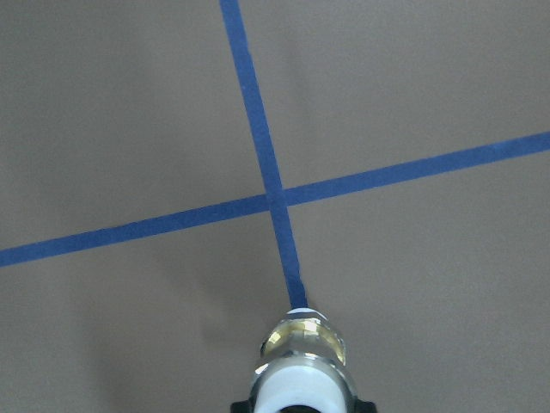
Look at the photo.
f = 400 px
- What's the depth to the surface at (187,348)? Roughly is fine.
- About 238 mm from the camera.
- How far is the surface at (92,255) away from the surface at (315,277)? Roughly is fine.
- Around 132 mm, point to point.
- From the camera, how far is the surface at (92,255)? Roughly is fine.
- The camera is 236 mm from the surface at (92,255).
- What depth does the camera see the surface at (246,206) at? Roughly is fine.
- The surface at (246,206) sits about 227 mm away.
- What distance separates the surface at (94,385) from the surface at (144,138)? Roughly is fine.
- I'd say 154 mm.
